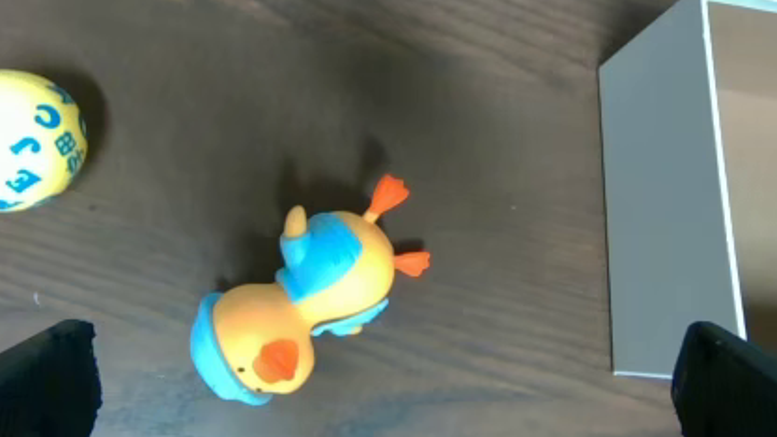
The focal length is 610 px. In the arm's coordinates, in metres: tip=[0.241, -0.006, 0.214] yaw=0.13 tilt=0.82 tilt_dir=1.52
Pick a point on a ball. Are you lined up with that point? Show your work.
Ball: at (2, 142)
Going straight down, the gripper lands at: (298, 358)
Offset right in the picture ~ -0.129 m
Offset up in the picture ~ 0.083 m
Picture right, in the arm's axes = (cos(yaw), sin(yaw)) = (cos(0.13), sin(0.13)) = (0.992, 0.130)
Picture up, in the arm's axes = (-sin(yaw), cos(yaw)) = (-0.130, 0.992)
Move = offset right * picture right + offset up * picture up = -0.129 * (0.992, 0.130) + 0.083 * (-0.130, 0.992) = (-0.139, 0.066) m
Goal = tip + move = (0.241, -0.006) + (-0.139, 0.066) = (0.102, 0.060) m
Length of the move = sqrt((-0.139)**2 + 0.066**2) = 0.154 m
Lined up (within 0.02 m)? 0.154 >= 0.02, so no
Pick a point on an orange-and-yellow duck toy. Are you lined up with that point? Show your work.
Orange-and-yellow duck toy: at (258, 320)
Going straight down, the gripper lands at: (298, 358)
Offset right in the picture ~ -0.018 m
Offset up in the picture ~ 0.015 m
Picture right, in the arm's axes = (cos(yaw), sin(yaw)) = (cos(0.13), sin(0.13)) = (0.992, 0.130)
Picture up, in the arm's axes = (-sin(yaw), cos(yaw)) = (-0.130, 0.992)
Move = offset right * picture right + offset up * picture up = -0.018 * (0.992, 0.130) + 0.015 * (-0.130, 0.992) = (-0.020, 0.013) m
Goal = tip + move = (0.241, -0.006) + (-0.020, 0.013) = (0.221, 0.007) m
Length of the move = sqrt((-0.020)**2 + 0.013**2) = 0.024 m
Lined up (within 0.02 m)? 0.024 >= 0.02, so no
